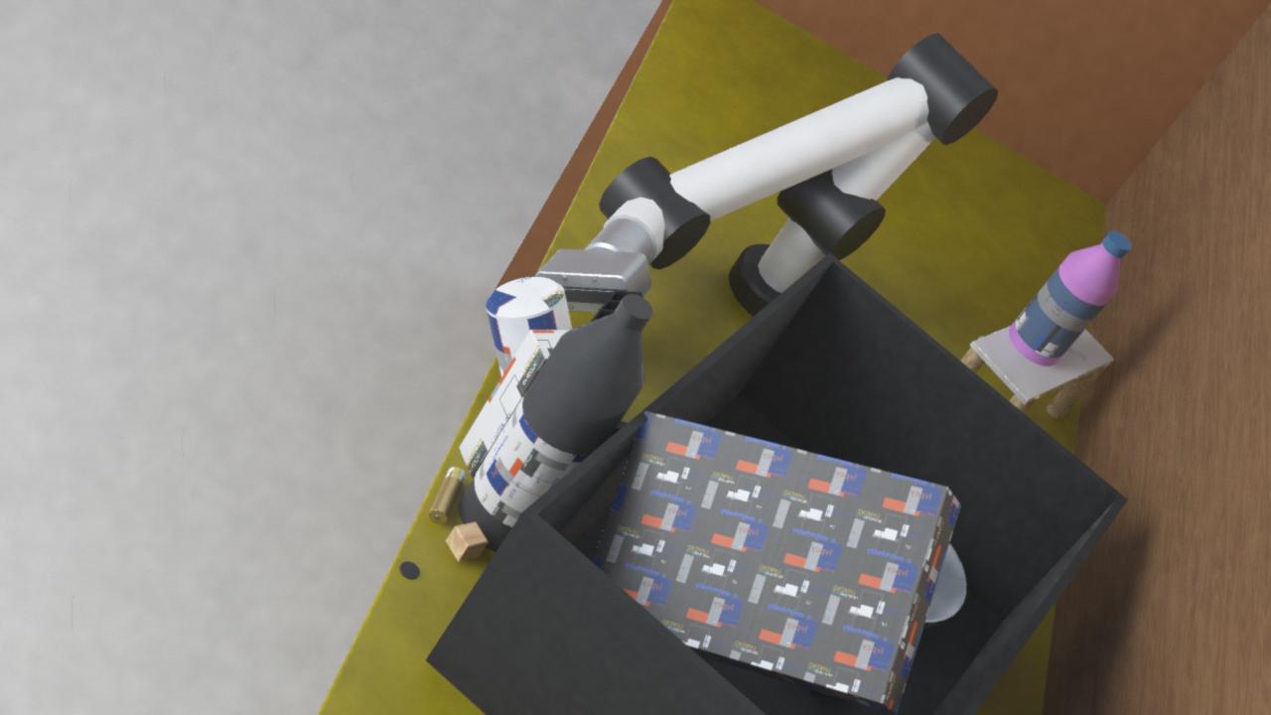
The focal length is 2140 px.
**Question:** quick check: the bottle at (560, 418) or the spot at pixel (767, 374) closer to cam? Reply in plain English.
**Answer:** Checking the bottle at (560, 418) against the spot at pixel (767, 374), the one with less depth is the bottle at (560, 418).

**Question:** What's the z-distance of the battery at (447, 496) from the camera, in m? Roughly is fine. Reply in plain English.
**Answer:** The distance between the lens and the battery at (447, 496) is 2.1 m.

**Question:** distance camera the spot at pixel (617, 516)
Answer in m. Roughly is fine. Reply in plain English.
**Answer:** Looking through the camera, the spot at pixel (617, 516) is about 1.9 m away.

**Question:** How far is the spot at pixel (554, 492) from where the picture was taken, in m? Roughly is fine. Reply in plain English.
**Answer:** The spot at pixel (554, 492) has a depth from the camera of 1.8 m.

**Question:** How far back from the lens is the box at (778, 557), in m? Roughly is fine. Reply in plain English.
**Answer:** The camera sees the box at (778, 557) at a depth of 1.9 m.

